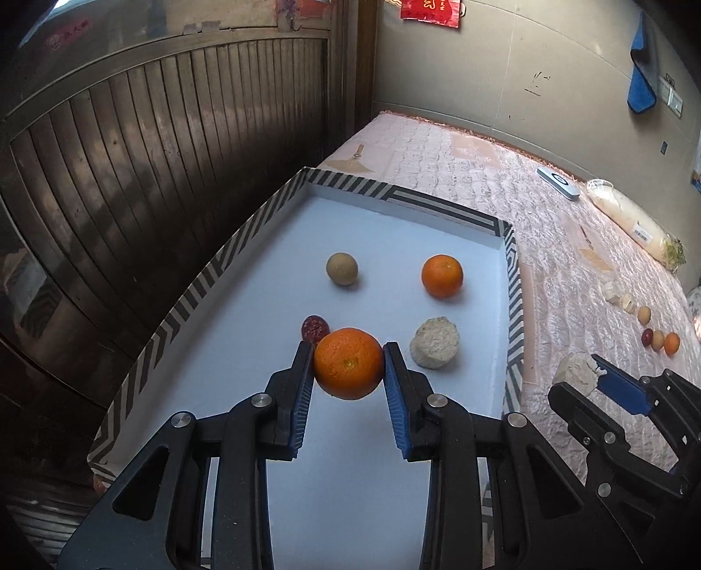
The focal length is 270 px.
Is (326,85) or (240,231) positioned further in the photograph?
(326,85)

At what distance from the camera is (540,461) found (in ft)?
0.159

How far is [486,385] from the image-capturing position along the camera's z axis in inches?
6.48

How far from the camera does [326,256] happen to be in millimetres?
234

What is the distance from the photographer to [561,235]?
0.289 metres

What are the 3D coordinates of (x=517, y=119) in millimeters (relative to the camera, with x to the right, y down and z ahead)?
(497, -487, 557)

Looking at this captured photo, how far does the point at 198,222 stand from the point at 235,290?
0.561ft

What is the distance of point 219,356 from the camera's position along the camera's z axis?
0.564ft

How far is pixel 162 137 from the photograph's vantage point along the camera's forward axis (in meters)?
0.205

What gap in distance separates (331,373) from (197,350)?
124mm

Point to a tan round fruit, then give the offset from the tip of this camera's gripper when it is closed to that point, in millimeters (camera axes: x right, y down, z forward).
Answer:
(342, 268), offset (-3, -48, 71)

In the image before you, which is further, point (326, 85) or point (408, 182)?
point (326, 85)

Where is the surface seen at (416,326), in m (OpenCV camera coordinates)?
(0.052, 0.029, 0.194)

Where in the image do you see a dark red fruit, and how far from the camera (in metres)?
(314,327), 0.172 metres

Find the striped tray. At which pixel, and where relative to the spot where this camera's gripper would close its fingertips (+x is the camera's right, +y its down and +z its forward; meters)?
(438,204), offset (0.089, -0.115, 0.115)

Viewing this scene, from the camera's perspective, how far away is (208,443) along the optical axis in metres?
0.064

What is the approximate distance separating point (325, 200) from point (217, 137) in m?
0.177

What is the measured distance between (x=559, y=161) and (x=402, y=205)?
74.6 cm

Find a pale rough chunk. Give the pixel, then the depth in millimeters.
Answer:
(434, 342), 166 millimeters

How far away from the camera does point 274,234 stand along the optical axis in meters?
0.246

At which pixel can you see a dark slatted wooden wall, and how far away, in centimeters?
[153,166], 21.1 centimeters
